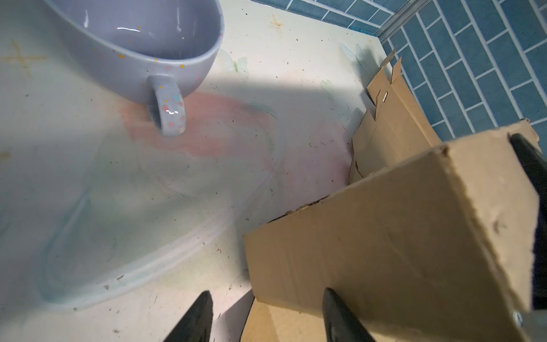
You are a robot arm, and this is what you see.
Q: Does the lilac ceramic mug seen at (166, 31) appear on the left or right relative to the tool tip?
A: left
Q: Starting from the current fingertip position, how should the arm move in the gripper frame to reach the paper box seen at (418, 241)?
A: 4.9 cm to the right, 4.6 cm up and 1.5 cm back
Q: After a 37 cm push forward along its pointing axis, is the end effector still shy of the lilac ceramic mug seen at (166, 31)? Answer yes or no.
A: no
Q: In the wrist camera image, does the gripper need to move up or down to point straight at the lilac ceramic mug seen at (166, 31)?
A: up
